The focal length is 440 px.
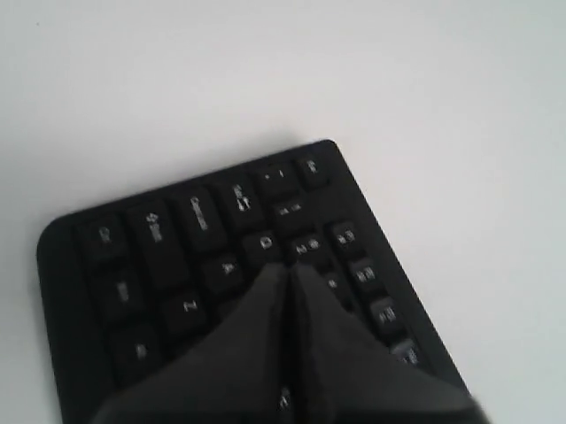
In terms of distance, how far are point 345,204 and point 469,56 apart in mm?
161

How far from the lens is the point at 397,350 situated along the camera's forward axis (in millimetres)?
181

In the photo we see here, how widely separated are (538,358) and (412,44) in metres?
0.19

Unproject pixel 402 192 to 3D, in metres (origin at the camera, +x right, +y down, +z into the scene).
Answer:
(0.065, -0.011, 0.238)

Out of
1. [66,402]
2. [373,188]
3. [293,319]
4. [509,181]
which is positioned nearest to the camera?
[293,319]

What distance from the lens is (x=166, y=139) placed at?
0.715 ft

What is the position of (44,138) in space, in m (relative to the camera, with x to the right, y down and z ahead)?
(-0.111, -0.034, 0.204)

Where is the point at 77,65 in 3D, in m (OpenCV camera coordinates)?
(-0.105, -0.075, 0.221)

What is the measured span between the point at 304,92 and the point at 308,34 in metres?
0.04

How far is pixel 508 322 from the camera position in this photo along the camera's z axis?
223mm

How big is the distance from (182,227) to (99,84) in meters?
0.10

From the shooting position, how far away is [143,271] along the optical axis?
0.17 meters

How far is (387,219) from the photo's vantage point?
23.0 cm

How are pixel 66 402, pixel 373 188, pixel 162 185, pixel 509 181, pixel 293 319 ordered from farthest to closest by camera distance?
pixel 509 181 → pixel 373 188 → pixel 162 185 → pixel 66 402 → pixel 293 319

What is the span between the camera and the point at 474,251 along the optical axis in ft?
0.77

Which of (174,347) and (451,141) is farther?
(451,141)

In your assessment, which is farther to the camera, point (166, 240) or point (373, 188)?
point (373, 188)

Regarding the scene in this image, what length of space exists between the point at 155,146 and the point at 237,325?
153 millimetres

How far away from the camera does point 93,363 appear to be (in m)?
0.16

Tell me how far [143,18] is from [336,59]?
11.3 cm

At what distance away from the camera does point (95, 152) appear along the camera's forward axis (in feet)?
0.68

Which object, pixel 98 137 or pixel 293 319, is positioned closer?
pixel 293 319

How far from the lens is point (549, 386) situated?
21.6cm
